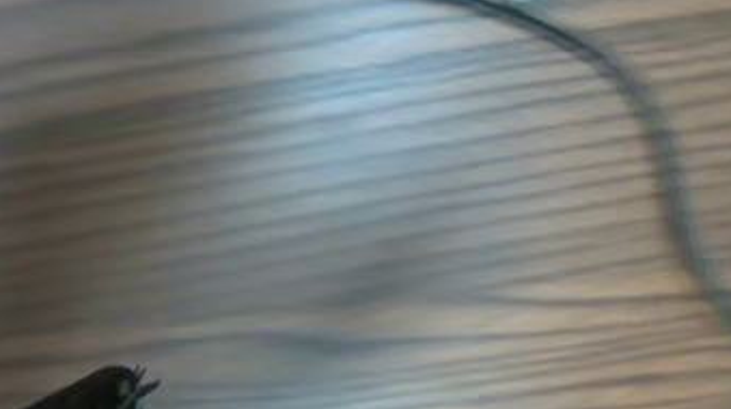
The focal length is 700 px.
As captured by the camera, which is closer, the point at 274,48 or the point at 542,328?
the point at 274,48

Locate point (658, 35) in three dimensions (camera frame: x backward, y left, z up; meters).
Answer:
(-0.234, -0.104, 0.060)

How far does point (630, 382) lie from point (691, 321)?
3.3cm

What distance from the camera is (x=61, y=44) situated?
206 millimetres

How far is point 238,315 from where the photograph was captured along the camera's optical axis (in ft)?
0.736

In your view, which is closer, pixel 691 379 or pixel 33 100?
pixel 33 100

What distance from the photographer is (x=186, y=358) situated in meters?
0.224

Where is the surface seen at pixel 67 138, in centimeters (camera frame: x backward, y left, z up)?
(-21.0, 8.1, 1.9)

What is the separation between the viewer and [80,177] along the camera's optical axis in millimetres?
212

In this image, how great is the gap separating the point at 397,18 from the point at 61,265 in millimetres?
121

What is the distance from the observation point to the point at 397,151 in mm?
225

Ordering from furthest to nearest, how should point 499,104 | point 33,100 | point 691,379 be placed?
point 691,379
point 499,104
point 33,100

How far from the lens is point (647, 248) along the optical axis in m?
0.245

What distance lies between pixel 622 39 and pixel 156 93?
0.152 m

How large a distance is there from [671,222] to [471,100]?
90mm

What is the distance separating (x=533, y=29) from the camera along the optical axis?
0.742 feet

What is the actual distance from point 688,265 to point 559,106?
0.081 m

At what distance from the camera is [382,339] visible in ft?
0.764

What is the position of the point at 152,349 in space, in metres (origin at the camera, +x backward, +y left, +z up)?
(-0.222, 0.061, -0.043)

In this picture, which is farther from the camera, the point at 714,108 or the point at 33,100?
the point at 714,108

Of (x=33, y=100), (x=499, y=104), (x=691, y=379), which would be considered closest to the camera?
(x=33, y=100)

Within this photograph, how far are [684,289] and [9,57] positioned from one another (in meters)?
0.231

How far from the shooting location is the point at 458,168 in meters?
0.229
